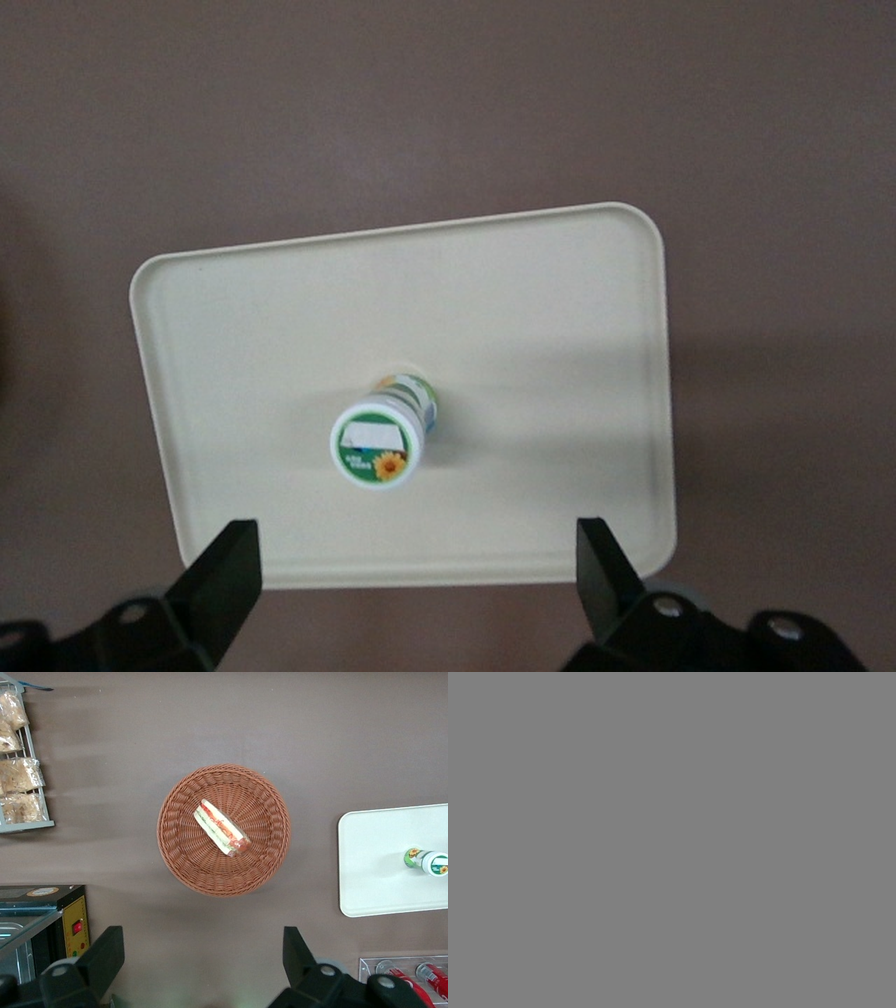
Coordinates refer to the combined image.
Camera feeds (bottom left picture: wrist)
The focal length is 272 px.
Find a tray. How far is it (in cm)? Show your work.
Pixel: (374, 875)
Edge pixels: (389, 809), (398, 913)
Size in the image = √((398 - 389)² + (913 - 809)²) = 104 px
Real size ≈ 25.3 cm
Depth = focal length · real size / size in the image = 272 · 25.3 / 104 = 66.2 cm
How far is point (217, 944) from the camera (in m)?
0.662
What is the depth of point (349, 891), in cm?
64.6
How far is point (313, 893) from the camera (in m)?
0.649
